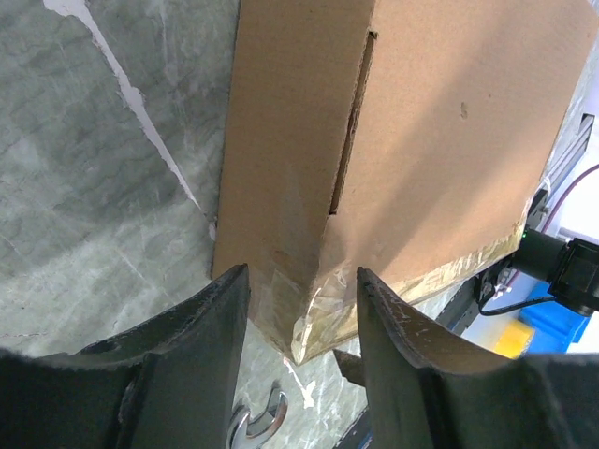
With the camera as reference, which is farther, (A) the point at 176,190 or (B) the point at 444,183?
(B) the point at 444,183

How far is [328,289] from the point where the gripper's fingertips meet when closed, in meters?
0.012

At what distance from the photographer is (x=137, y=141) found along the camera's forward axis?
14.9 centimetres

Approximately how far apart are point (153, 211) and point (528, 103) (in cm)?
21.5

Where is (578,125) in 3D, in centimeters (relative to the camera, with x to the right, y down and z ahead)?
(44.0, -15.5, 61.0)

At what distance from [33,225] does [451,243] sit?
0.198 metres

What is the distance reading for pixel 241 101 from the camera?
0.160 metres

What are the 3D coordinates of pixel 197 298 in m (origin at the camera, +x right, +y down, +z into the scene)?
(-0.027, 0.020, 0.108)

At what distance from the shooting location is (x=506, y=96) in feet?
0.674

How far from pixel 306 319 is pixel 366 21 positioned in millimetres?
102

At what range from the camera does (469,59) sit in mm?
164

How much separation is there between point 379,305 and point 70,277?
115 mm

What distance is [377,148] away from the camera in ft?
0.467

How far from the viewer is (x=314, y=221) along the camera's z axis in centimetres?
14.1

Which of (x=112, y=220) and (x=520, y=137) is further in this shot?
(x=520, y=137)

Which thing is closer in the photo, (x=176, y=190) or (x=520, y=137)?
(x=176, y=190)

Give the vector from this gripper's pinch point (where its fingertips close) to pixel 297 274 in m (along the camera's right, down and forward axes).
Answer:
(-0.002, 0.000, 0.001)

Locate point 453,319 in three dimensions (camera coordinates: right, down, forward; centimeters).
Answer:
(19.7, 12.1, 50.4)

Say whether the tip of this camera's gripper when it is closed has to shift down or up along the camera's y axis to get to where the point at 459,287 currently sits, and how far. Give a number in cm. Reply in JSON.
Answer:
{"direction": "down", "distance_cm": 5.9}

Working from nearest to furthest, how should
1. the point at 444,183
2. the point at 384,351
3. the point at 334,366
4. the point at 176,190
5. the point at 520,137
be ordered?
1. the point at 384,351
2. the point at 176,190
3. the point at 444,183
4. the point at 520,137
5. the point at 334,366

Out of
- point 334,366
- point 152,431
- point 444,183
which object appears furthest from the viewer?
point 334,366

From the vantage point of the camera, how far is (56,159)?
13.3 cm

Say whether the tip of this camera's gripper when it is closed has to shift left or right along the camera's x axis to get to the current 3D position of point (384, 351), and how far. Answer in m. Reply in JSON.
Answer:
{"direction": "right", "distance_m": 0.017}

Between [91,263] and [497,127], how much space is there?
20.4 cm

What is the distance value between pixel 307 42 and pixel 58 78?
0.254 ft

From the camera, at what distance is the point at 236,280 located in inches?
5.02

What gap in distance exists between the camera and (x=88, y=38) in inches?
4.96
